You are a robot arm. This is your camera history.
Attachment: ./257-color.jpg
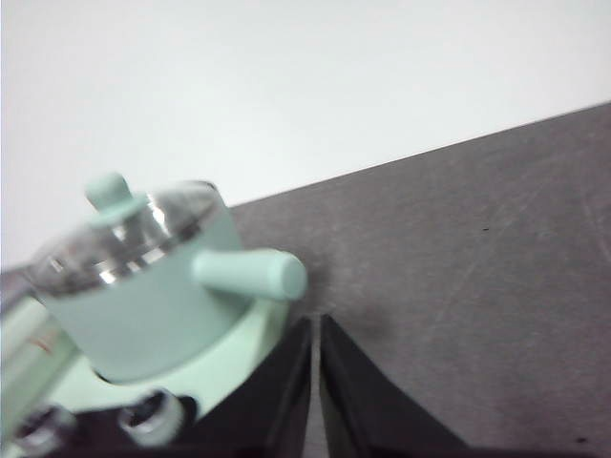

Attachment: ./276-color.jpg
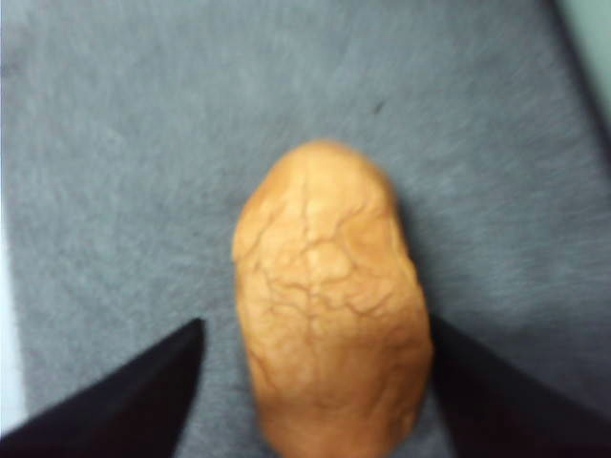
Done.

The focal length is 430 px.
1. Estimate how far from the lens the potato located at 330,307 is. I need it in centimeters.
Somewhere near 10.6 cm.
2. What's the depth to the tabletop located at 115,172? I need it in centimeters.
It's 15.9 cm away.
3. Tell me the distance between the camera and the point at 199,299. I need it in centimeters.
I'd say 15.0 cm.
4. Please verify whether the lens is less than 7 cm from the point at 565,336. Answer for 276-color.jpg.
Nope
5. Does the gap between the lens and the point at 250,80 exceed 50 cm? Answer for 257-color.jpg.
Yep
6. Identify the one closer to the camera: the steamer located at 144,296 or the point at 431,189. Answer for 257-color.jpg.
The steamer located at 144,296 is nearer the lens.
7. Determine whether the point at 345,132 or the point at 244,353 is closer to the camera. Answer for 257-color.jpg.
The point at 244,353, I think.
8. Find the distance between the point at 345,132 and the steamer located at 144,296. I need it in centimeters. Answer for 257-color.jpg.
I'd say 50.0 cm.
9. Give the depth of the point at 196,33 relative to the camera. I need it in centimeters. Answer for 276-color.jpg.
Around 17.0 cm.
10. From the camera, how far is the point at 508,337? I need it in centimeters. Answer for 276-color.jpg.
Estimated at 14.9 cm.
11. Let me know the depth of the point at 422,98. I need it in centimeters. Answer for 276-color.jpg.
Roughly 16.6 cm.
